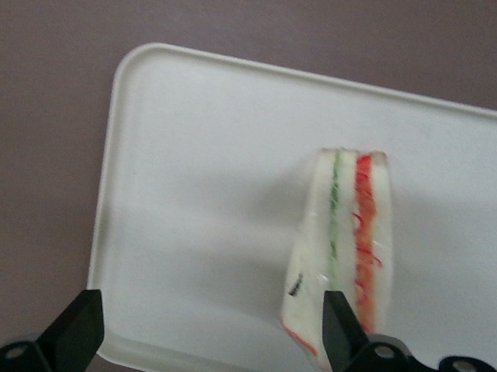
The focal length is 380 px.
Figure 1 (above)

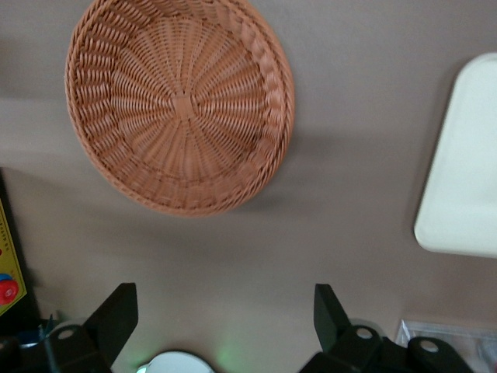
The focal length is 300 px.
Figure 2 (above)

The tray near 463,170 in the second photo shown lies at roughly 41 cm from the camera.
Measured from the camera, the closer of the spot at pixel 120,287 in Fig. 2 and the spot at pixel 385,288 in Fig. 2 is the spot at pixel 120,287 in Fig. 2.
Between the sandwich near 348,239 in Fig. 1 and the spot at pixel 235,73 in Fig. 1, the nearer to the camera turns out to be the sandwich near 348,239 in Fig. 1.
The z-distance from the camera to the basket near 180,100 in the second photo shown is 41 cm.
